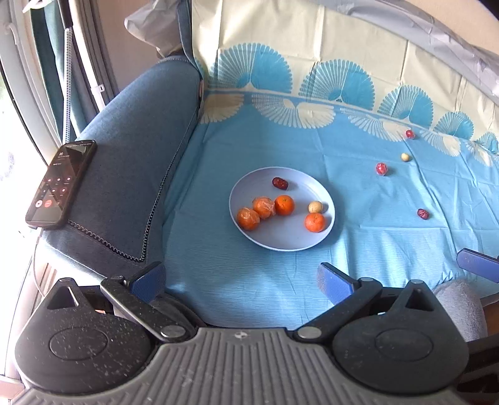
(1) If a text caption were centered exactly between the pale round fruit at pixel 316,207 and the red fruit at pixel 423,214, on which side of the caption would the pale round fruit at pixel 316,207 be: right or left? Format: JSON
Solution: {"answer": "left"}
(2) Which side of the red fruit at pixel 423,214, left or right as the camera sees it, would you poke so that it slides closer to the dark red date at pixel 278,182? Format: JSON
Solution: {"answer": "right"}
